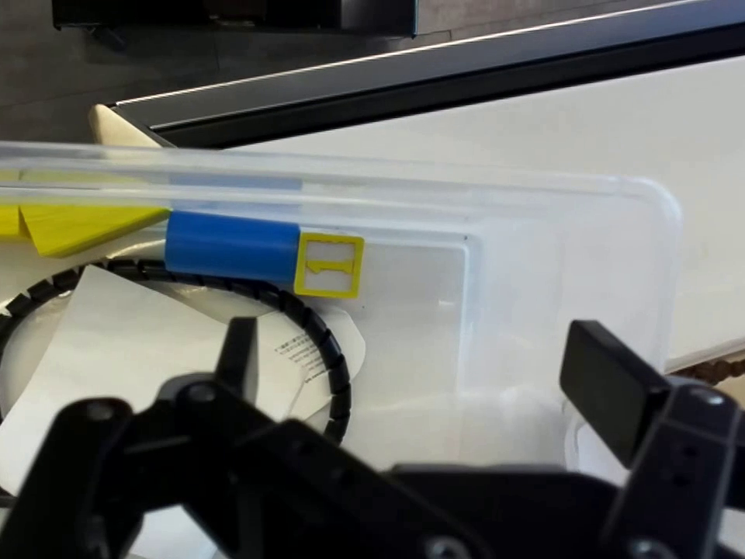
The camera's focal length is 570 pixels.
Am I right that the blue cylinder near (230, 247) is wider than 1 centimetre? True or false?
True

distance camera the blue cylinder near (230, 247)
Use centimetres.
25.9

